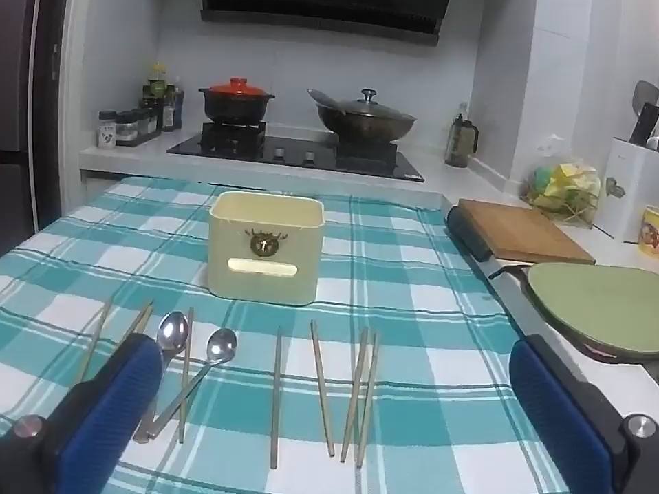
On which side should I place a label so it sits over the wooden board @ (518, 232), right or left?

right

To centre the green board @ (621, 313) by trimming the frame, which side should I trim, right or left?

left

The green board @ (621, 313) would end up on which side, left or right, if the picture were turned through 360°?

right

